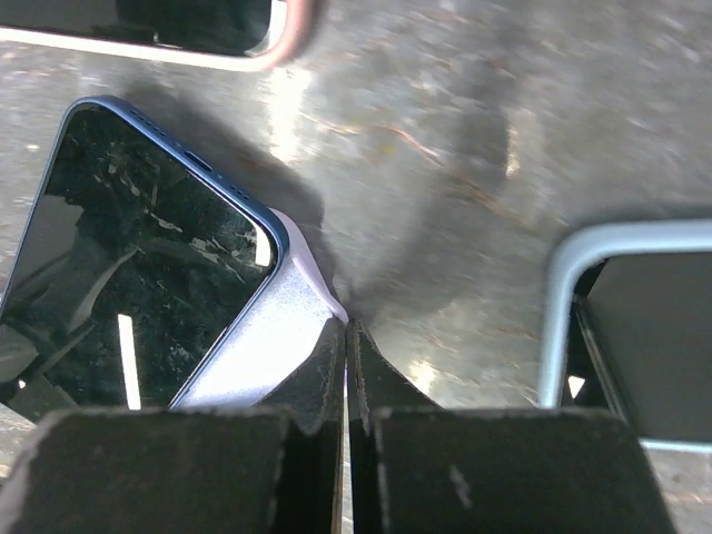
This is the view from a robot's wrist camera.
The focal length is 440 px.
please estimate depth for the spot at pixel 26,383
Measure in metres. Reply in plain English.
Roughly 0.169 meters from the viewpoint.
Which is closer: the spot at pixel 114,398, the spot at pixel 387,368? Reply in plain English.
Closer: the spot at pixel 387,368
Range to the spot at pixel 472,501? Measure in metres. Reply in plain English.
The camera is 0.031 meters from the spot at pixel 472,501.
